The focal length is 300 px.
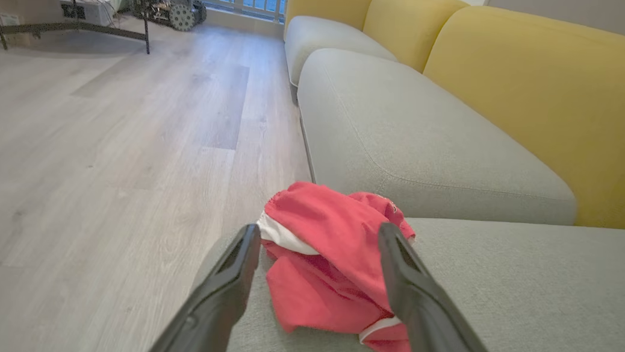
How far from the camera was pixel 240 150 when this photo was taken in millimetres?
1203

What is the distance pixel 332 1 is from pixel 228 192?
6.736 feet

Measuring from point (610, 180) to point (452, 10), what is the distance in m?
1.138

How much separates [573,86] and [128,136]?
140.6 centimetres

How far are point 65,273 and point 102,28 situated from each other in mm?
1852

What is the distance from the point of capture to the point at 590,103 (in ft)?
2.337

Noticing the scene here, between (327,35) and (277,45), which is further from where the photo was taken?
(277,45)

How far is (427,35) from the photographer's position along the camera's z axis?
1518 mm

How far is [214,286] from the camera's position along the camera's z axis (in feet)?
0.289

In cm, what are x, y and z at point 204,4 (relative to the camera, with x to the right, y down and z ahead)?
(-110.4, -175.1, 312.6)

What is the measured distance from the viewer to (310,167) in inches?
40.13

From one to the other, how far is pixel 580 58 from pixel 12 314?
1400 millimetres

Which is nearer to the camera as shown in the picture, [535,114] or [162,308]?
[162,308]

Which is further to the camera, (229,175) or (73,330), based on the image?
(229,175)

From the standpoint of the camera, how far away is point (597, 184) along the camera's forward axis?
0.672 meters

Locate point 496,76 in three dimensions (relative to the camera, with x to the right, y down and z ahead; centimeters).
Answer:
(63.0, -34.1, 103.0)

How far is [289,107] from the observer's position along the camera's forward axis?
1.672 meters

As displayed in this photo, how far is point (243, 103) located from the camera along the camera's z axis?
1604 mm

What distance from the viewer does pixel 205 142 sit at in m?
1.200

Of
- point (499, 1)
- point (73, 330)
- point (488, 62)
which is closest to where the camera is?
point (73, 330)

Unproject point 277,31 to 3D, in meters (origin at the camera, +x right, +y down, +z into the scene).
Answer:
(-0.363, -1.515, 3.219)

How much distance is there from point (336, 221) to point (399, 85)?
913 mm

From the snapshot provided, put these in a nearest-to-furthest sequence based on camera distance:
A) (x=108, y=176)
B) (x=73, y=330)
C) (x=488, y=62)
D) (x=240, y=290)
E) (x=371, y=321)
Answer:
1. (x=240, y=290)
2. (x=371, y=321)
3. (x=73, y=330)
4. (x=108, y=176)
5. (x=488, y=62)
